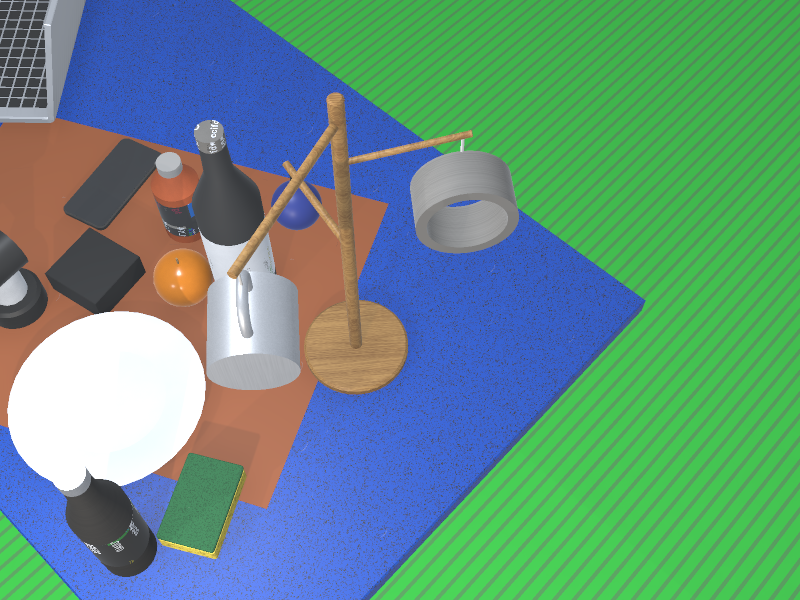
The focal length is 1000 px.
What's the as-the-crow-flies distance from the bottle at [176, 197] to the sponge at [202, 506]?
A: 38 centimeters B: 78 centimeters
Answer: A
Work out how far the spot at pixel [345, 214] is from the camera's viewpoint.
A: 96 centimeters B: 163 centimeters
Answer: A
What's the depth of the spot at pixel [355, 198] in this frame?
A: 133 centimeters B: 587 centimeters C: 1230 centimeters D: 280 centimeters
Answer: A
Give me the depth of the spot at pixel [187, 341].
A: 255 centimeters B: 121 centimeters C: 57 centimeters D: 538 centimeters
Answer: B
Depth to the sponge at [202, 506], please.
A: 109 centimeters B: 51 centimeters C: 231 centimeters
Answer: A
Tell me whether the box at [95, 272] is closer to the camera than the spot at pixel [655, 489].
A: Yes B: No
Answer: A
